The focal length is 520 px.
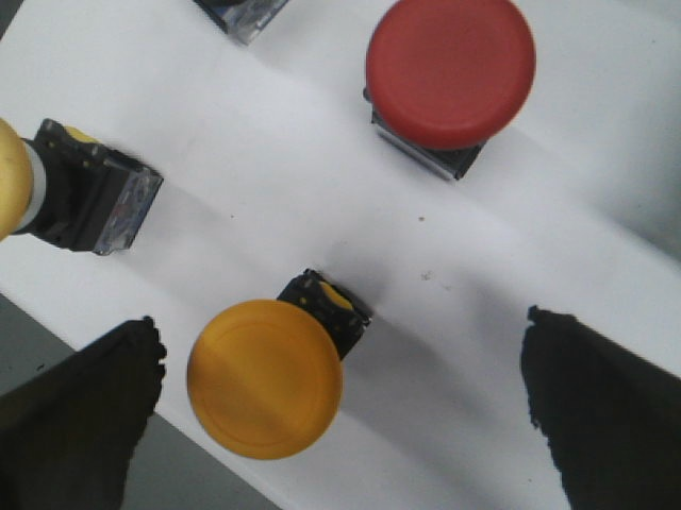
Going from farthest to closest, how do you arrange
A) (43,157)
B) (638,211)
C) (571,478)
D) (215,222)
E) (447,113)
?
(215,222) → (638,211) → (43,157) → (447,113) → (571,478)

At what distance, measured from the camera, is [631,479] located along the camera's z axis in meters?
0.072

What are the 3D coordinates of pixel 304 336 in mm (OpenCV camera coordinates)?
(-9, 25, 124)

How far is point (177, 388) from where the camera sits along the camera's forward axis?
0.677ft

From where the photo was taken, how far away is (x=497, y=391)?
0.620ft

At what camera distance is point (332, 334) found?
0.522 feet

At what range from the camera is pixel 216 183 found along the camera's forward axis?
8.03 inches

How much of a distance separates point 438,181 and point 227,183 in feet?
0.267

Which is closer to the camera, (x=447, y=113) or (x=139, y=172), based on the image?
(x=447, y=113)

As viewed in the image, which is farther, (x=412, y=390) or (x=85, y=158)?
(x=412, y=390)

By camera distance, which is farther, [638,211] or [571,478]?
[638,211]

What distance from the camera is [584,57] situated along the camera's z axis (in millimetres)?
185

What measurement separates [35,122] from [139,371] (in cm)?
16.6

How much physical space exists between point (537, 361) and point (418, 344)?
0.307ft

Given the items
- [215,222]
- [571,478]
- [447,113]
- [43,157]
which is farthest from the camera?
[215,222]

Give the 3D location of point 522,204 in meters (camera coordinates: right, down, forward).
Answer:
(0.065, -0.010, 0.188)

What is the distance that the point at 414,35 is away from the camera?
120 millimetres

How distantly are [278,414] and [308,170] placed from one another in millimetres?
101

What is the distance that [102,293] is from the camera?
21.1cm

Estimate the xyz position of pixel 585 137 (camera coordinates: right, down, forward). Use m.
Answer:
(0.086, -0.033, 0.185)

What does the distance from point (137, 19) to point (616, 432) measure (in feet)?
0.696

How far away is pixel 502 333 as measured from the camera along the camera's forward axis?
0.189m

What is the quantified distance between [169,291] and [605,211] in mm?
165
